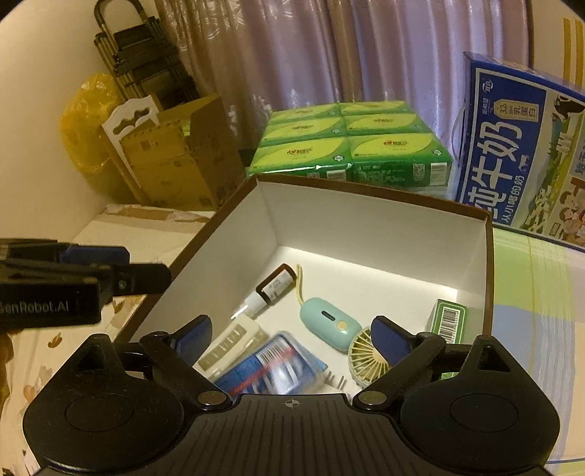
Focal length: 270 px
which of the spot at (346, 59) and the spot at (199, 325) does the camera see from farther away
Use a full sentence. Given the spot at (346, 59) and the spot at (199, 325), the farther one from the lens is the spot at (346, 59).
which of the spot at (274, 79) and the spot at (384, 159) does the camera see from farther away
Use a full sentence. Given the spot at (274, 79) and the spot at (384, 159), the farther one from the lens is the spot at (274, 79).
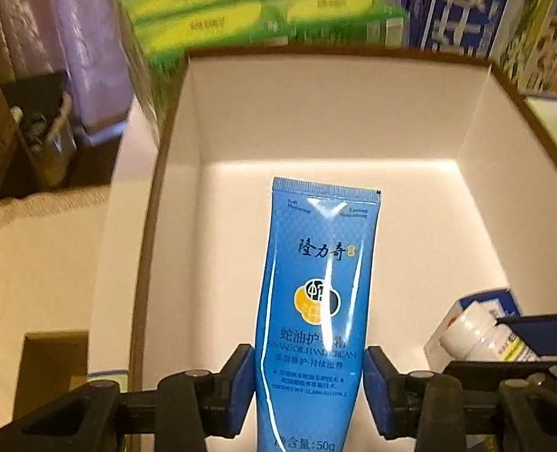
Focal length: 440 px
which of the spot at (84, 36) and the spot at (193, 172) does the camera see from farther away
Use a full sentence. Given the spot at (84, 36) and the spot at (193, 172), the farther one from the lens is the spot at (84, 36).
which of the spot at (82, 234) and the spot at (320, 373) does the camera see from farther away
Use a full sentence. Given the spot at (82, 234) and the spot at (320, 373), the farther one from the lens is the spot at (82, 234).
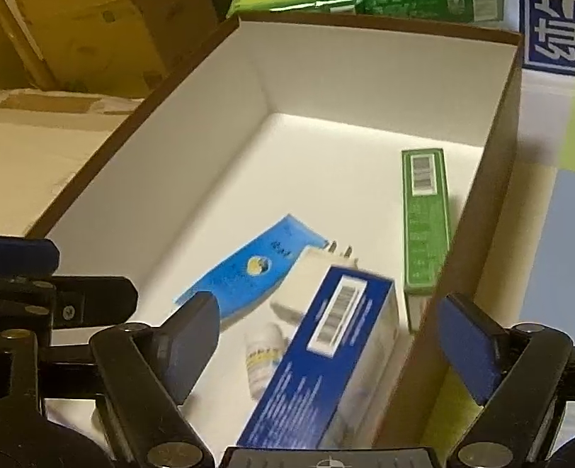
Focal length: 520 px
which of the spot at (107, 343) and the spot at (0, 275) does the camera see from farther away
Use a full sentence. Given the spot at (107, 343) and the spot at (0, 275), the farther one from the lens is the spot at (0, 275).
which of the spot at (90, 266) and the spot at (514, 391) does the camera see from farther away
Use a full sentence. Given the spot at (90, 266) and the spot at (514, 391), the farther one from the lens is the spot at (90, 266).
